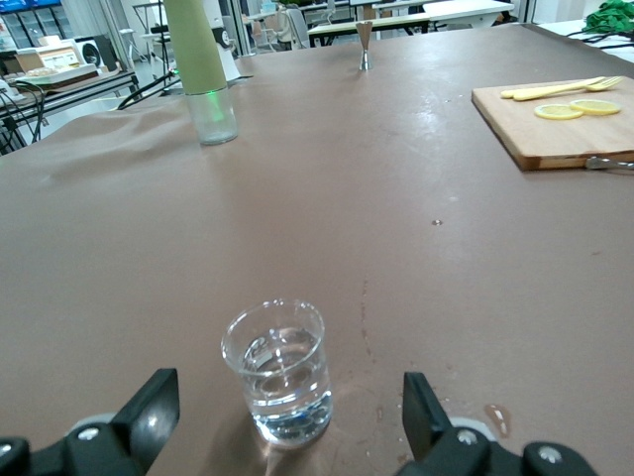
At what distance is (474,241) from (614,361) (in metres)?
0.133

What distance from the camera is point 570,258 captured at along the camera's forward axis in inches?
11.24

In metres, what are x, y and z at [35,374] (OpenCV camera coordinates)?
(-0.190, 0.090, 0.253)

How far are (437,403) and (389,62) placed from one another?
114.4 cm

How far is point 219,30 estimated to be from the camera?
1.068 m

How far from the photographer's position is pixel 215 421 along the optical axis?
20.8 centimetres

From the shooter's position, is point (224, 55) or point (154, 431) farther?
point (224, 55)

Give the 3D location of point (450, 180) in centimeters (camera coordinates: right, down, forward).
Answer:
(14.3, -6.4, 42.0)

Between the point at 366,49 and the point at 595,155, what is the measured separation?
31.63 inches

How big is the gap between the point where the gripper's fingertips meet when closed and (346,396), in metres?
0.060

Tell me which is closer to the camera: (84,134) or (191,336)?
(191,336)

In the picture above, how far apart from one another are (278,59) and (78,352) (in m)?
1.414

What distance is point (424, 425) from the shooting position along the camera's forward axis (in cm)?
11.9

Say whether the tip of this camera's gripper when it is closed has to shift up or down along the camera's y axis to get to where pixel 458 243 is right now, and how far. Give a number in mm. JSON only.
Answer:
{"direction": "up", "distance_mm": 57}

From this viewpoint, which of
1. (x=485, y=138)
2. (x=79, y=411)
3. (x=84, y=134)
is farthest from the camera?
(x=84, y=134)

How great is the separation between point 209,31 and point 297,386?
1.918 ft

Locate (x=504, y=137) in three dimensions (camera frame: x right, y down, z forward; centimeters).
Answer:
(23.3, -12.9, 48.0)

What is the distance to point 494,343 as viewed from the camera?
0.229 m

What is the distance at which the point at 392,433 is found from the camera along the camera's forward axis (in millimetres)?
190

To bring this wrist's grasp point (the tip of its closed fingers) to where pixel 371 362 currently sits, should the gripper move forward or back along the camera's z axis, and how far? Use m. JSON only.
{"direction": "forward", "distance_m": 0.065}

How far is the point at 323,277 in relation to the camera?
30.4cm

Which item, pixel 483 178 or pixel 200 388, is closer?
pixel 200 388

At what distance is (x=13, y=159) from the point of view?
72.2cm

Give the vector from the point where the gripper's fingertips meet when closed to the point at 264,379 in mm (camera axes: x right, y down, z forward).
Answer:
(-14, 3, 8)

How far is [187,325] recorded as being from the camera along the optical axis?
10.83 inches

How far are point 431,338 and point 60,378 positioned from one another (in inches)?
9.46

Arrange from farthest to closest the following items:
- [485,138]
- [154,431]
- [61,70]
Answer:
[61,70] → [485,138] → [154,431]
